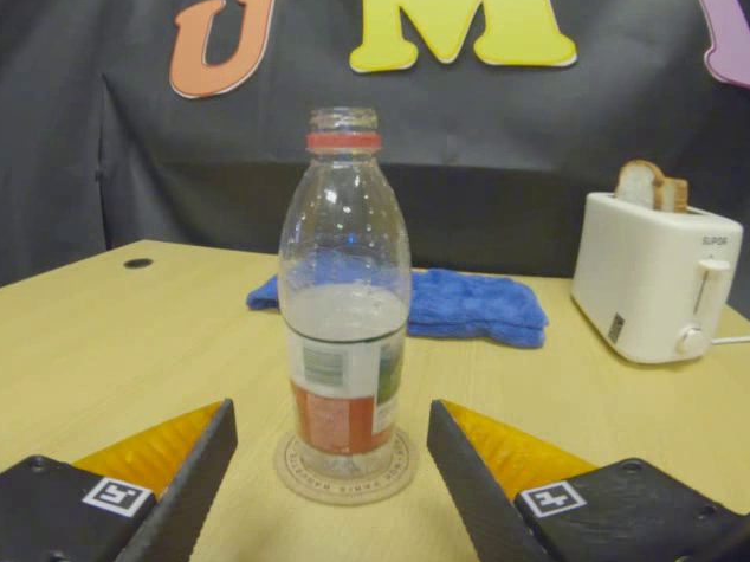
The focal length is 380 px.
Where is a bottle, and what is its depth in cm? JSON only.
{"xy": [347, 260], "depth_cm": 14.6}
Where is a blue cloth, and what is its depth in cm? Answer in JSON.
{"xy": [467, 305], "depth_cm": 41.5}
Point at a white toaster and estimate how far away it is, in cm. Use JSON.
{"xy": [657, 260], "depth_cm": 24.9}
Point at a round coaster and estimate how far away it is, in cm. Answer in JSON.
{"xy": [325, 489], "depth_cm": 18.2}
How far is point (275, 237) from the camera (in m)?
0.701
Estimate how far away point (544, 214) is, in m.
0.478
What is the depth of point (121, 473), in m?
0.078
